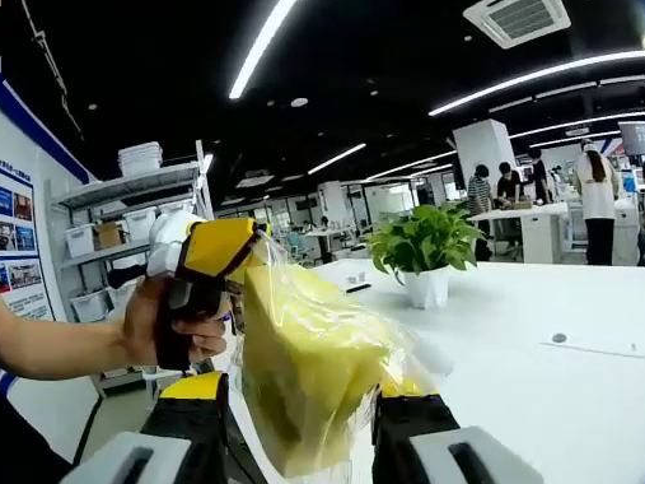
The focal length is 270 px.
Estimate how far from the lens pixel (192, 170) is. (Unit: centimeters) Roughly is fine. about 204 centimeters
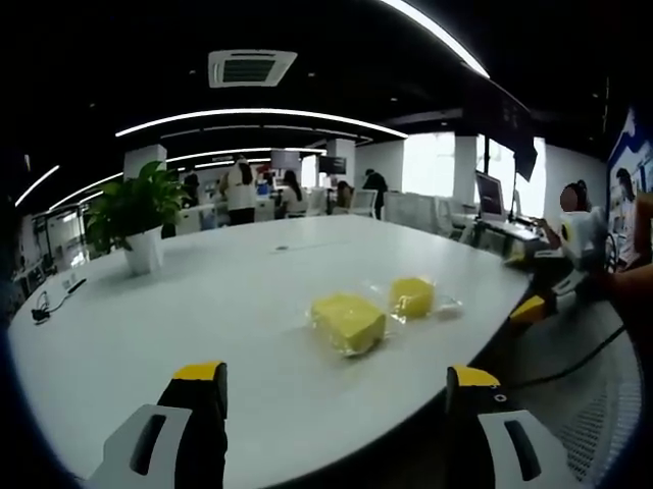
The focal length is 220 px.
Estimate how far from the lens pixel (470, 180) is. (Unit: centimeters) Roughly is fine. about 385 centimeters
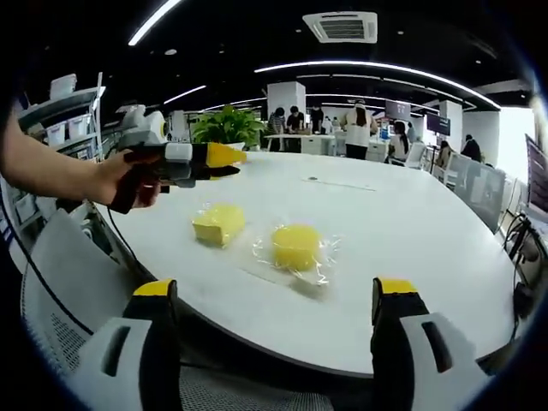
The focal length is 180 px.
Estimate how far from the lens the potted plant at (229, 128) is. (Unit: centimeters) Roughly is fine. about 75 centimeters
